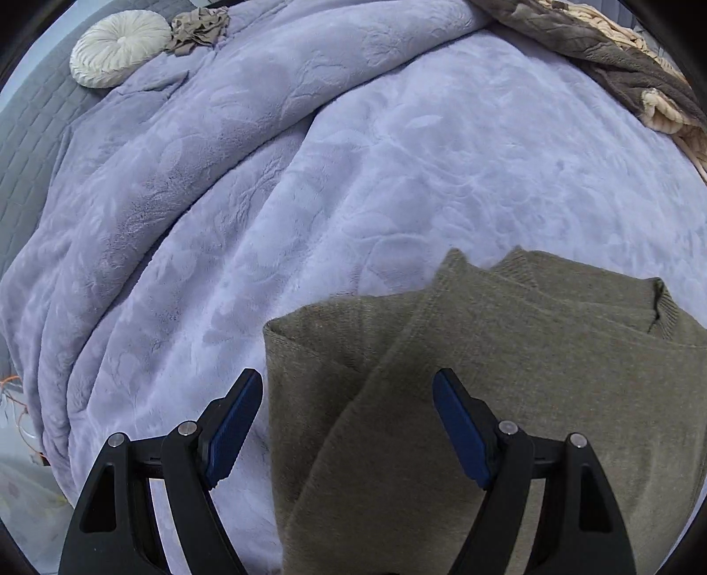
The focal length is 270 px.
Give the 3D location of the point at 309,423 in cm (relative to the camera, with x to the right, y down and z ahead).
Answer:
(-1.9, 6.3, 13.1)

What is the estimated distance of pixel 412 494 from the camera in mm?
113

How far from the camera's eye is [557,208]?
128 mm

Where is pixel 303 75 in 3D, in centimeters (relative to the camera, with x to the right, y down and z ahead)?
(-3.6, -19.3, 17.0)

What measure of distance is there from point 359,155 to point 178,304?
18.3cm

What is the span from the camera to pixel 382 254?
6.10 inches

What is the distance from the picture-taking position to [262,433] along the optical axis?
0.154 m

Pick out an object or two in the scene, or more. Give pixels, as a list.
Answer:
- round cream cushion (117, 46)
- crumpled taupe cloth (201, 29)

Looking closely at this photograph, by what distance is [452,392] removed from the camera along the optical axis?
0.094 metres

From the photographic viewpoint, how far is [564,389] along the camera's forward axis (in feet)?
0.366

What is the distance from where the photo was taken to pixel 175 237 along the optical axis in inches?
7.46

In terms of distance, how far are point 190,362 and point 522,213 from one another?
25.3cm

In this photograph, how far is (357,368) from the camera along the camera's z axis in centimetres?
13.9

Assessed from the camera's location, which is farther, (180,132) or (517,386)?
(180,132)

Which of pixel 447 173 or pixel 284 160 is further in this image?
pixel 284 160

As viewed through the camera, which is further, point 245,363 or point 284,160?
point 284,160

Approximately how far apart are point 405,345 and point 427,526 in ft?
0.350

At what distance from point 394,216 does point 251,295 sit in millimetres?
106
